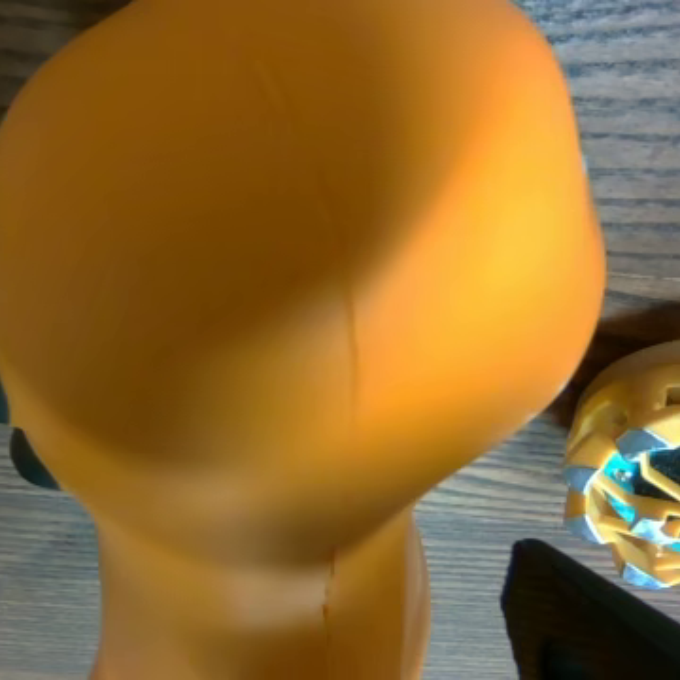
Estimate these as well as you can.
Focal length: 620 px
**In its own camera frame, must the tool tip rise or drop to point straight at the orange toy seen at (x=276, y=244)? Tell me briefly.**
Up, in the image.

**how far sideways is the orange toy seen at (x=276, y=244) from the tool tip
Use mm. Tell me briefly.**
Around 3 millimetres right.

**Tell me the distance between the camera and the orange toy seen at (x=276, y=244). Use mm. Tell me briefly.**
I'd estimate 50 millimetres.

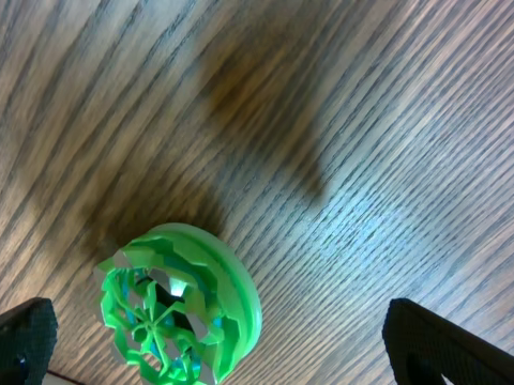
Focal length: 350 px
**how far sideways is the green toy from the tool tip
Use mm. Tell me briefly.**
Around 9 millimetres left.

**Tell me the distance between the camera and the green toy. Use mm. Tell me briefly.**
I'd estimate 97 millimetres.

